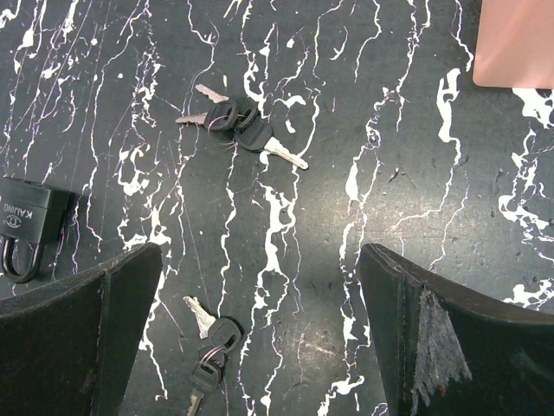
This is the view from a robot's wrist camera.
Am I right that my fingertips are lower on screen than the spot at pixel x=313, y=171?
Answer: yes
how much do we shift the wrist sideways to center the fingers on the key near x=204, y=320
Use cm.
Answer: 5 left
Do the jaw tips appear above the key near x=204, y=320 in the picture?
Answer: yes
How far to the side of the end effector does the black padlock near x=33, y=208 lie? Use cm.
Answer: 19 left
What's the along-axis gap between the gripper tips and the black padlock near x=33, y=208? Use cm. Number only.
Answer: 10
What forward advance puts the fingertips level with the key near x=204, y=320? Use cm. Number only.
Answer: 2
